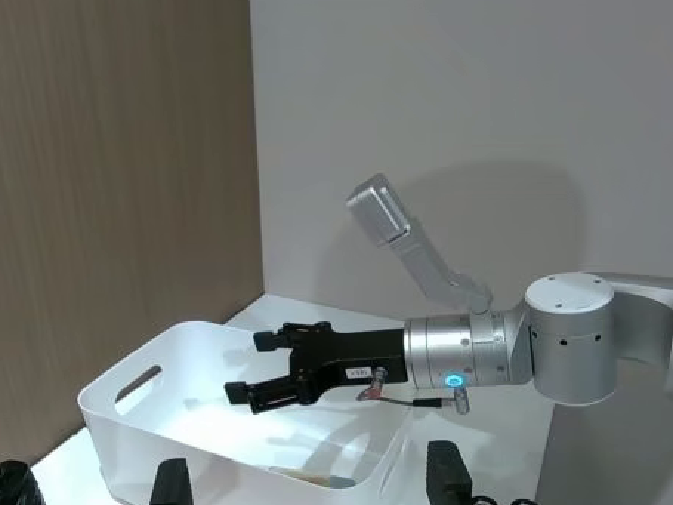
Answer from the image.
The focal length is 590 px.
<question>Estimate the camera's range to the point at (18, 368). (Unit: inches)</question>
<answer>~23in</answer>
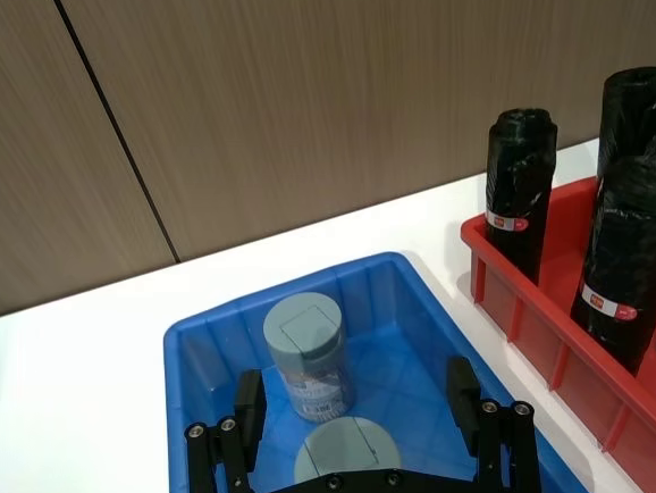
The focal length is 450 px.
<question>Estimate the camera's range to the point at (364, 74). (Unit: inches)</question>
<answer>~17in</answer>
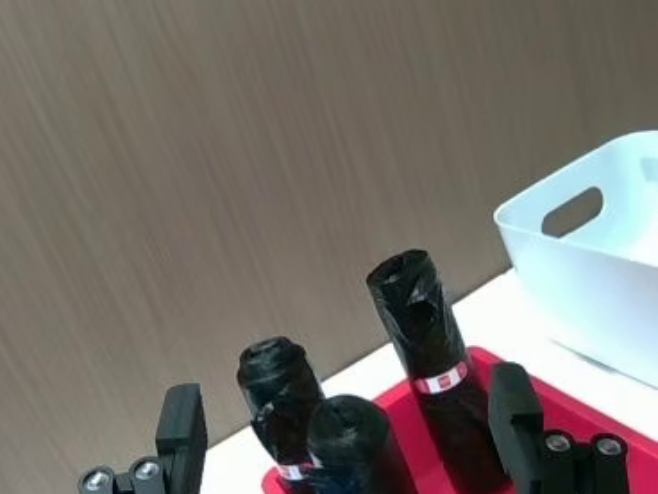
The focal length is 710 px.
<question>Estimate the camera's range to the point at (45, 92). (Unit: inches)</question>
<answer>~20in</answer>
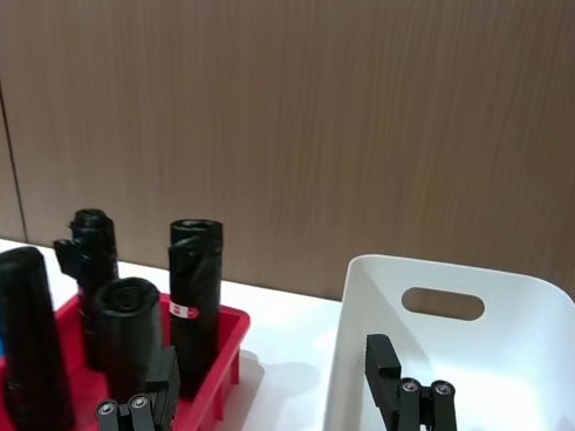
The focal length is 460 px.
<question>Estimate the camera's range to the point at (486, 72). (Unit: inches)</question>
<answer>~18in</answer>
